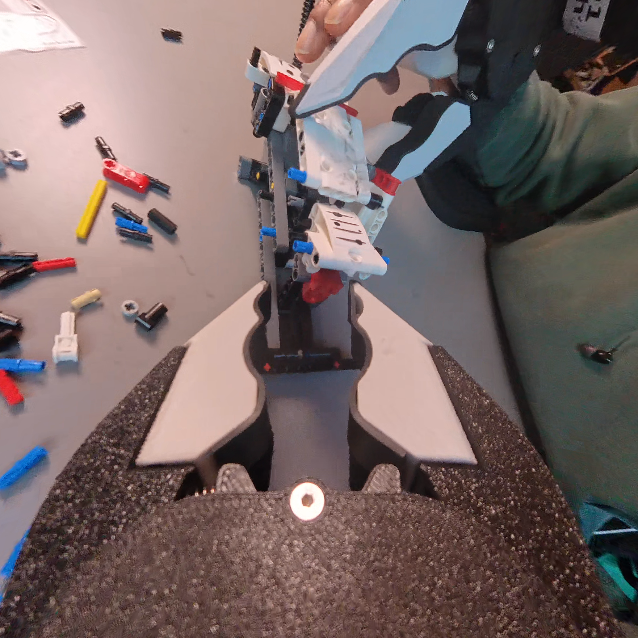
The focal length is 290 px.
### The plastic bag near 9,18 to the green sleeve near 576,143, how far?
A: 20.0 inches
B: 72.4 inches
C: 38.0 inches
A

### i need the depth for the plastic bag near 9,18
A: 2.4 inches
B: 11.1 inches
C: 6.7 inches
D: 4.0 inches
C

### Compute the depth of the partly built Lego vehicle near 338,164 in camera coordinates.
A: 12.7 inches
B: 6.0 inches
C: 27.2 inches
B

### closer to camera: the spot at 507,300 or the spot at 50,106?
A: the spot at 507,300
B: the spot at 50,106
B

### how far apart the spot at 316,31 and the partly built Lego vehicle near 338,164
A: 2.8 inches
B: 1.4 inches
A

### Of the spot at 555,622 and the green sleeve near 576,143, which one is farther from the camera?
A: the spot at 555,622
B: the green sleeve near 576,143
B

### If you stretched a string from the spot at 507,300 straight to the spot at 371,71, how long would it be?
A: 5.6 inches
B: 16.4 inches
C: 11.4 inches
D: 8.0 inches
C

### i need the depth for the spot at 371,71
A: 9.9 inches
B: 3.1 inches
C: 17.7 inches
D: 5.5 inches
D

